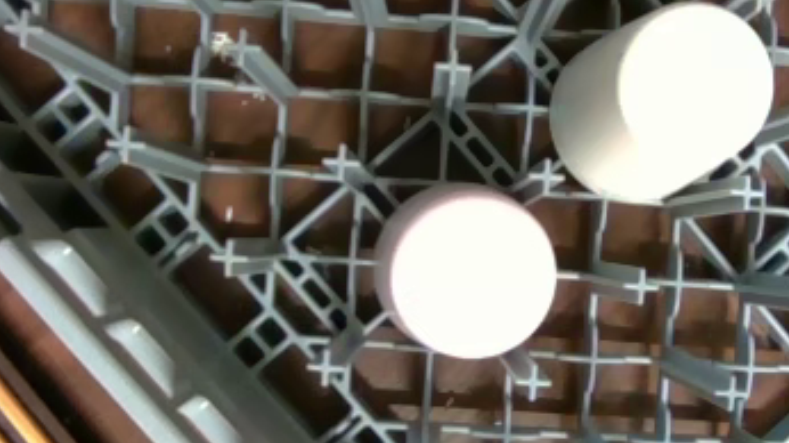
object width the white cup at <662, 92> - 6.0 centimeters.
